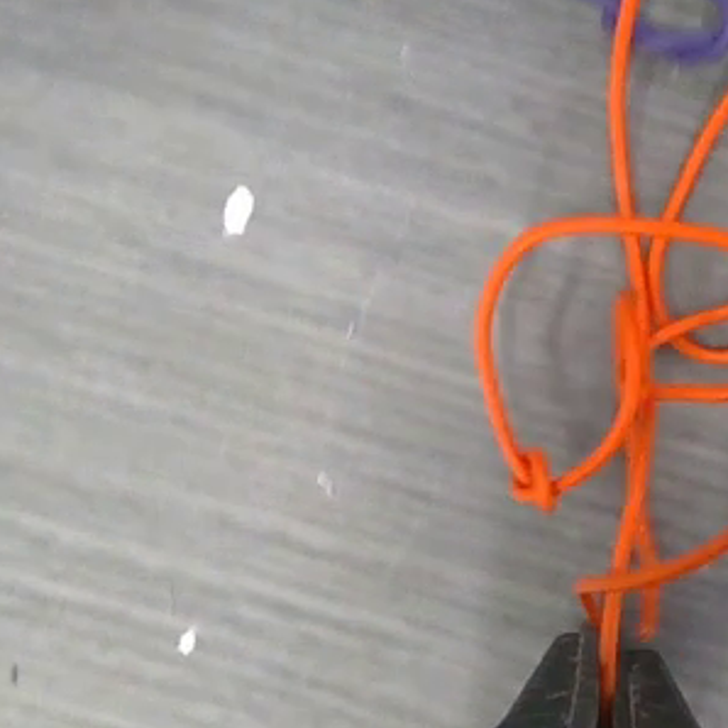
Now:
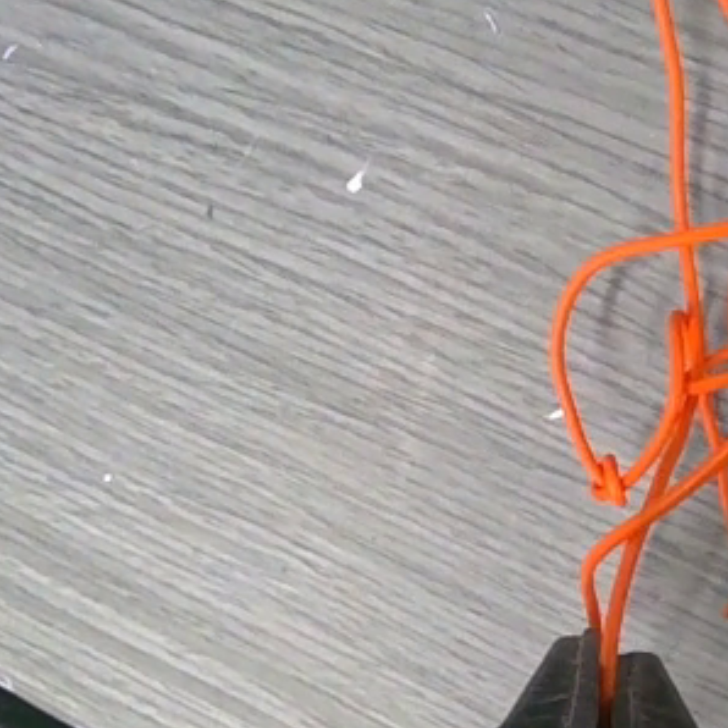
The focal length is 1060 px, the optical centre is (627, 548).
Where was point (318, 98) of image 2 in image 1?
[134, 560]
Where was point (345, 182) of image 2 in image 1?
[175, 641]
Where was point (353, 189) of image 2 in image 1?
[185, 648]
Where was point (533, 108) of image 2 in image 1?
[382, 566]
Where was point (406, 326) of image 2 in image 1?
out of view
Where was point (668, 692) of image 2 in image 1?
on the gripper
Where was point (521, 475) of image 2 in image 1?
out of view
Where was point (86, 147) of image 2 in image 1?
out of view
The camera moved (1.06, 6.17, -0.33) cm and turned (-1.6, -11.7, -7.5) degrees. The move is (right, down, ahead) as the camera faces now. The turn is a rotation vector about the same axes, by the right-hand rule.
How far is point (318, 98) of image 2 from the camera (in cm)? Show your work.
Match in image 1: (134, 560)
Lens distortion: small
Corrected for the turn = (134, 560) rotated by (1.6, 11.7, 7.5) degrees = (381, 484)
Parallax in y = 484 - 98 = 386 px
Pixels from centre = 484 - 548 = -64 px
Depth = (focal length × move down - pixels from centre × move ahead) / parallax = (1060 × 6.17 - (-64) × (-0.33)) / 386 = (6540.2 - 21.12) / 386 = 6519.08 / 386 = 16.9 cm
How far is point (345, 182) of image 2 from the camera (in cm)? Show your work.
Match in image 1: (175, 641)
Lens distortion: small
Corrected for the turn = (175, 641) rotated by (1.6, 11.7, 7.5) degrees = (408, 564)
Parallax in y = 564 - 182 = 382 px
Pixels from centre = 564 - 548 = 16 px
Depth = (focal length × move down - pixels from centre × move ahead) / parallax = (1060 × 6.17 - 16 × (-0.33)) / 382 = (6540.2 - (-5.28)) / 382 = 6545.48 / 382 = 17.1 cm
